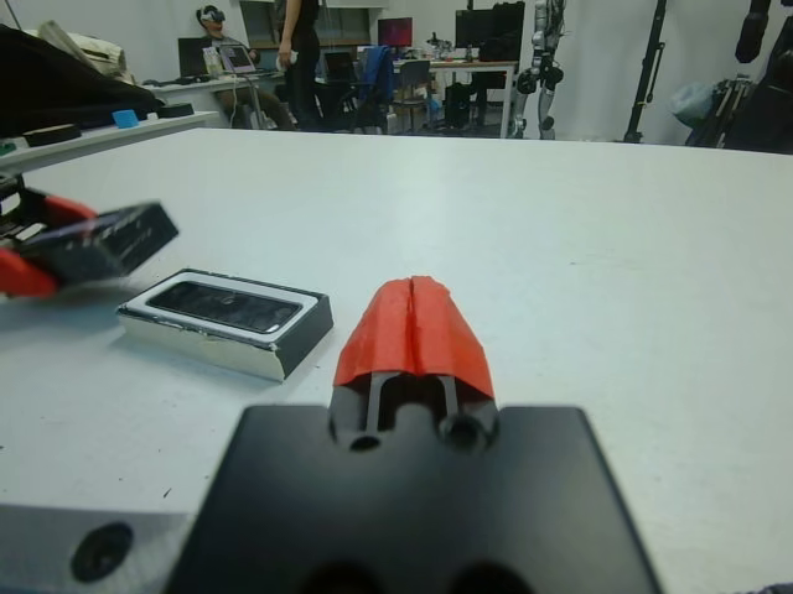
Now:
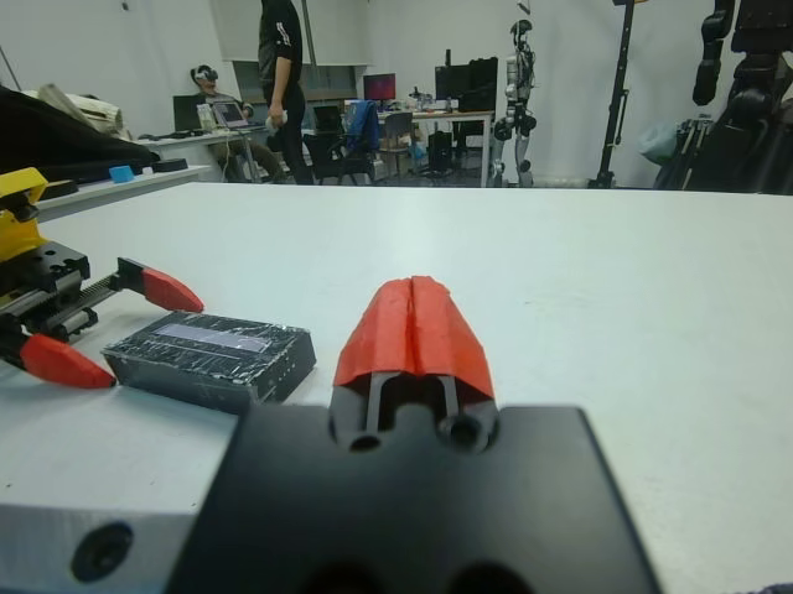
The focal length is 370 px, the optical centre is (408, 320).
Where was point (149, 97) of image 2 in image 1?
[153, 39]
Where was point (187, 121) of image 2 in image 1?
[193, 66]
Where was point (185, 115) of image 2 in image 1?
[190, 59]
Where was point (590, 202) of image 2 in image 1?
[627, 160]
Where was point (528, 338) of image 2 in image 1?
[566, 303]
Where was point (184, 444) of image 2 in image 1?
[197, 403]
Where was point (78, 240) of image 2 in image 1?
[82, 186]
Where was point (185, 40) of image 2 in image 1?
out of view
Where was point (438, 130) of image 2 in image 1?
[455, 81]
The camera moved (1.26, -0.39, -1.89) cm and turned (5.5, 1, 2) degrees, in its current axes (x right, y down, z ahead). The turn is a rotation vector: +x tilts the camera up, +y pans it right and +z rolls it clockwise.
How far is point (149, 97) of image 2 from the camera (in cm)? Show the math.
Match in image 1: (153, 39)
Lens distortion: too large to triangulate
Depth by eye ≈ 229.4 cm
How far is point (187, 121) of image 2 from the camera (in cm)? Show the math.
Match in image 1: (193, 66)
Lens distortion: small
Corrected for the turn = (193, 66) rotated by (-5.5, -1, -2) degrees = (189, 120)
Shift in x = 189 - 187 = 2 px, too small to triangulate
Depth by eye ≈ 234.9 cm
